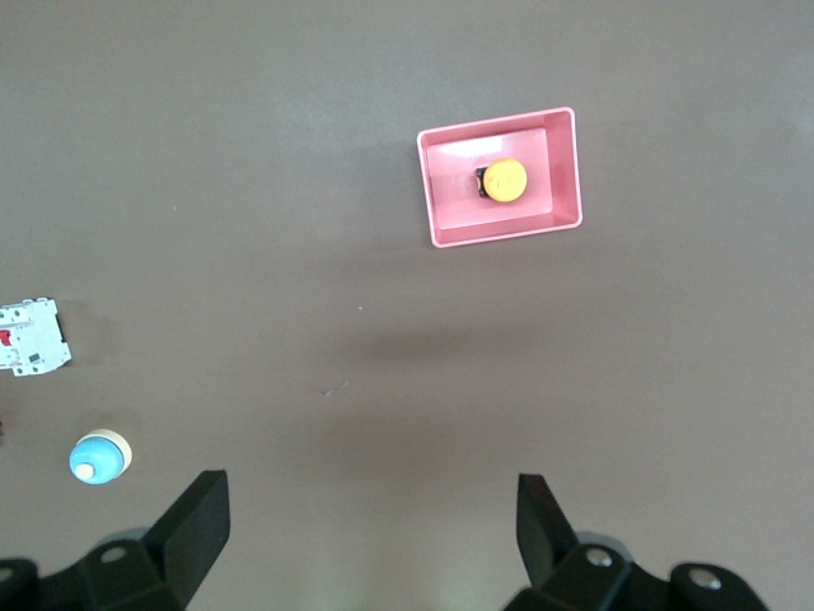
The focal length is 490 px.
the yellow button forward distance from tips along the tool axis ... 29.9 centimetres
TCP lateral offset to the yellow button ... 9.9 centimetres right
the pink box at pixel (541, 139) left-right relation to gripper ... right
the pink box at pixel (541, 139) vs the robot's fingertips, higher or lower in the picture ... higher
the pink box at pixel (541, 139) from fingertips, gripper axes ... 15.0 centimetres right, 19.3 centimetres up, 37.0 centimetres forward
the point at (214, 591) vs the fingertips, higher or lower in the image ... lower
